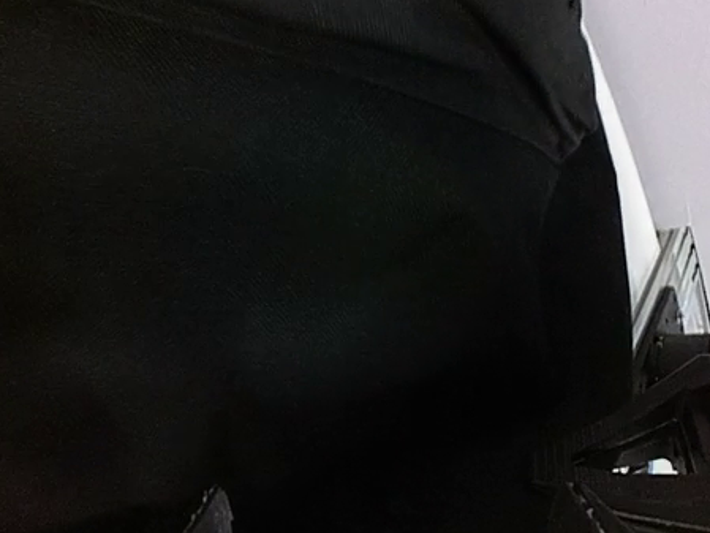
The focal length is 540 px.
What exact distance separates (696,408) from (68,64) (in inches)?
8.20

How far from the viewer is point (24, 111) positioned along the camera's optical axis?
86 millimetres

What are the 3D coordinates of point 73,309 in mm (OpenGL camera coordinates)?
(-55, -9, -96)

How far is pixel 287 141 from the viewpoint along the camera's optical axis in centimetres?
12.5

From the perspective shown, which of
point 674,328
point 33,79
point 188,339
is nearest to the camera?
point 33,79

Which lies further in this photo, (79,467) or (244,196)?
(244,196)

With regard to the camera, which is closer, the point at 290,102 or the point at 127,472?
the point at 127,472

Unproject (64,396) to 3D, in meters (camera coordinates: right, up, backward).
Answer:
(-0.057, -0.026, -0.093)

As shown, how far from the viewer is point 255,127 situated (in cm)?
12.0

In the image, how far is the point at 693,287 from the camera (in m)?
0.567

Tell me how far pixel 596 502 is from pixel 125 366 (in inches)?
3.69

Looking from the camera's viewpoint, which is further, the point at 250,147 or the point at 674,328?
the point at 674,328

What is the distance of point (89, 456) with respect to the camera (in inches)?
3.76

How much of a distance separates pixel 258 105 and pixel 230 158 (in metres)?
0.015

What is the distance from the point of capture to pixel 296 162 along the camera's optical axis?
12.8cm

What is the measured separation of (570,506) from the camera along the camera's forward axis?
0.085m

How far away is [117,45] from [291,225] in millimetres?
58

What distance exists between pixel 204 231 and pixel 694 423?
167mm

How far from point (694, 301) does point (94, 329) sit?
0.668m

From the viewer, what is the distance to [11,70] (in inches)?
3.28

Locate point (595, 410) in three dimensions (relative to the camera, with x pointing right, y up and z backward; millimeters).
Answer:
(96, -60, -199)

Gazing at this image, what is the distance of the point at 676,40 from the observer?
44.1 cm

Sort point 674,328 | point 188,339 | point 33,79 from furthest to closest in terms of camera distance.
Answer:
point 674,328
point 188,339
point 33,79
